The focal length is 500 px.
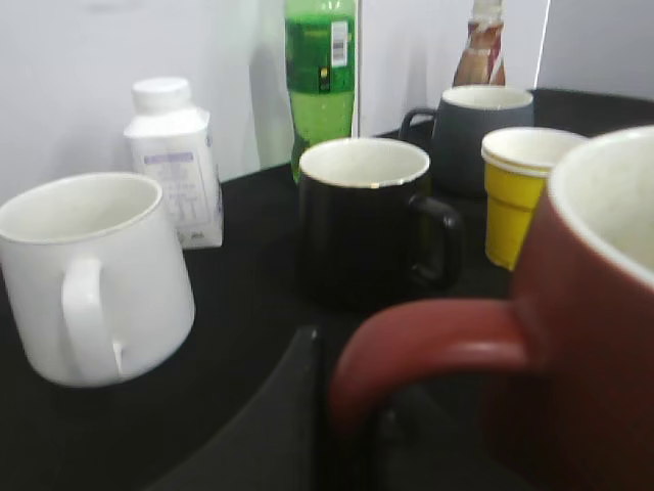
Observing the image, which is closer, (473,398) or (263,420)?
(263,420)

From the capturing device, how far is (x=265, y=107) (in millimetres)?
502

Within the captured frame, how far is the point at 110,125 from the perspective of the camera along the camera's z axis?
16.35 inches

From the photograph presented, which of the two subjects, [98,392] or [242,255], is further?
[242,255]

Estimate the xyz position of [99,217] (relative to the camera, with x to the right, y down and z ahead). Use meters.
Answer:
(-0.132, -0.006, 0.293)

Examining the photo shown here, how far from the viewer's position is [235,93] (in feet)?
1.56

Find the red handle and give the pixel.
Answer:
[428,348]

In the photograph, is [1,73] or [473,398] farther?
[1,73]

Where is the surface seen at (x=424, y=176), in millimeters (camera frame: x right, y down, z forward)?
(56, -30, 291)

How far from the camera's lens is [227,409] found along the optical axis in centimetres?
24.1

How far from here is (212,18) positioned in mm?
440

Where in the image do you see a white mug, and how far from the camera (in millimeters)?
(92,271), 221 millimeters

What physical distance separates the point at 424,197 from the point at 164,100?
0.19m

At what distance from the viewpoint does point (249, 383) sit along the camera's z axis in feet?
0.84

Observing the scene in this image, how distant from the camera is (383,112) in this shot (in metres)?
0.61

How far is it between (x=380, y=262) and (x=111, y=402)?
6.19 inches

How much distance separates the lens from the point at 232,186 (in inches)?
18.97

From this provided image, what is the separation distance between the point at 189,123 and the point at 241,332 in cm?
15.1

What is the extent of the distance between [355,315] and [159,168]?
0.551 feet
